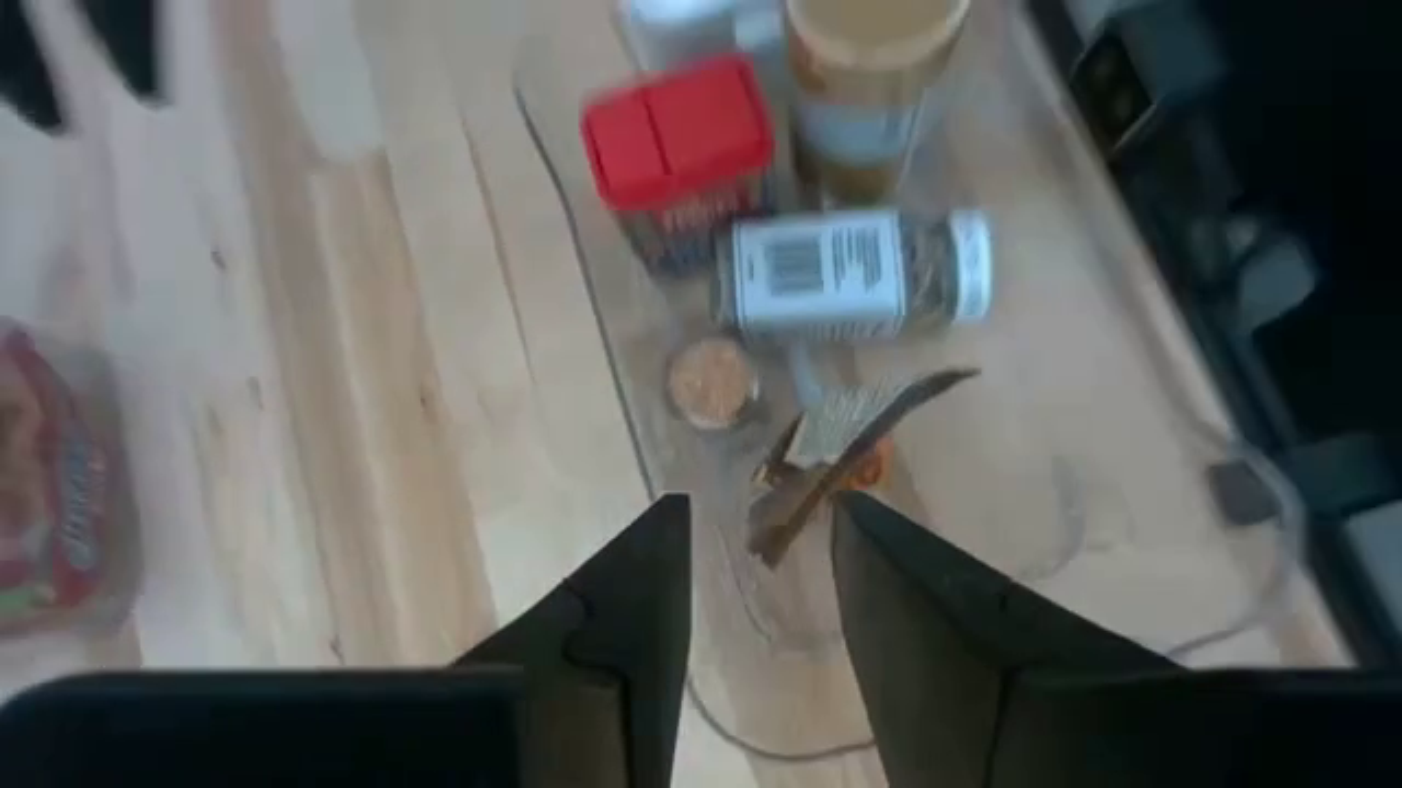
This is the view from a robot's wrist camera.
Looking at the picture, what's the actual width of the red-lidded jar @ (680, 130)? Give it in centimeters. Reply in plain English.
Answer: Probably around 6.3 centimetres.
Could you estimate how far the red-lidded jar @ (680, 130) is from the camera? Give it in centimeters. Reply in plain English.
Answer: The depth is 25.1 centimetres.
